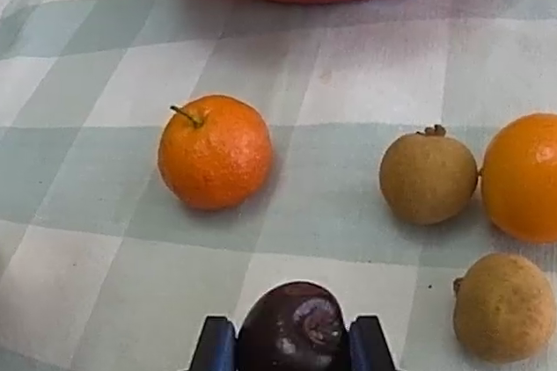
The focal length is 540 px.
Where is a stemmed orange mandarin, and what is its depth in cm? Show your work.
Location: (215, 151)
Edges: (159, 171), (270, 134)
Apparent size = sqrt((270 - 159)^2 + (171 - 134)^2) = 117 px
Physical size: about 3.8 cm
Depth = focal length * physical size / apparent size = 540 * 3.8 / 117 = 17.5 cm
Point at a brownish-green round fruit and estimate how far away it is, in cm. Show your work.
Location: (427, 172)
Edges: (380, 191), (476, 163)
Apparent size = sqrt((476 - 380)^2 + (191 - 163)^2) = 100 px
Physical size: about 2.9 cm
Depth = focal length * physical size / apparent size = 540 * 2.9 / 100 = 15.7 cm
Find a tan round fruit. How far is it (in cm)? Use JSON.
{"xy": [503, 306], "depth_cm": 11.7}
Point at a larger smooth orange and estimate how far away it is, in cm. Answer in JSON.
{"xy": [544, 178], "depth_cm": 12.8}
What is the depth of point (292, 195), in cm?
18.1
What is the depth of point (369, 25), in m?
0.218
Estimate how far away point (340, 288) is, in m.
0.157
